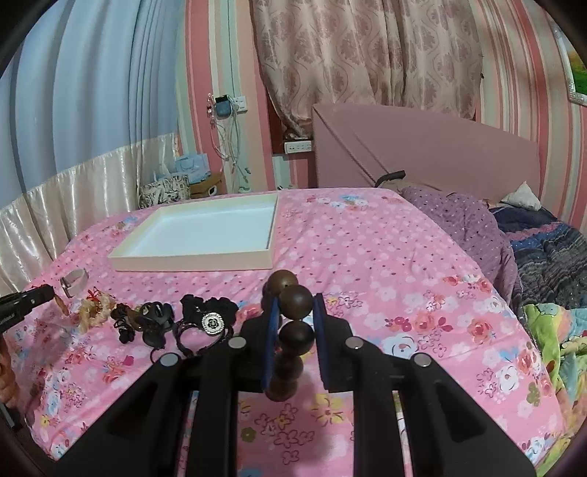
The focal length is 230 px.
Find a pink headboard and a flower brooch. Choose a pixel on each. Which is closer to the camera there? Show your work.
Pink headboard: pixel (421, 154), depth ≈ 103.9 cm
Flower brooch: pixel (211, 321), depth ≈ 21.6 cm
Comparison: 21.6 < 103.9
Closer to the camera: flower brooch
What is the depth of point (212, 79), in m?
0.948
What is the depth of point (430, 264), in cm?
29.5
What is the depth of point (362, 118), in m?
1.000
